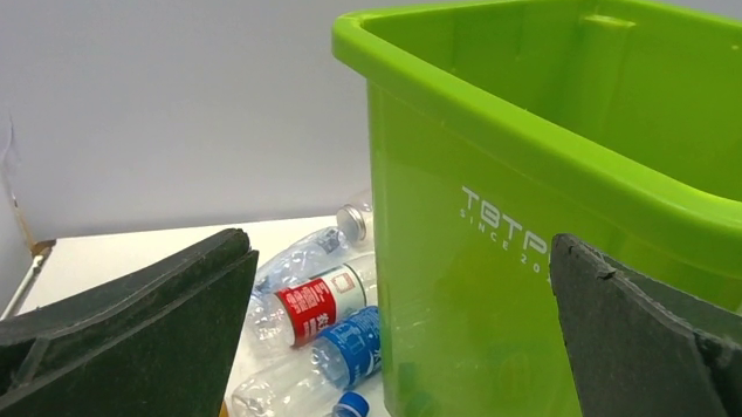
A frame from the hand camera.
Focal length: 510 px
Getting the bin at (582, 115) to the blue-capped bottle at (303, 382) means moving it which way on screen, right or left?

Left

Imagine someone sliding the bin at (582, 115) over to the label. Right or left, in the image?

Left

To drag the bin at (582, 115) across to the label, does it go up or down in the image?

Down

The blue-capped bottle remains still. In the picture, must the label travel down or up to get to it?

Down

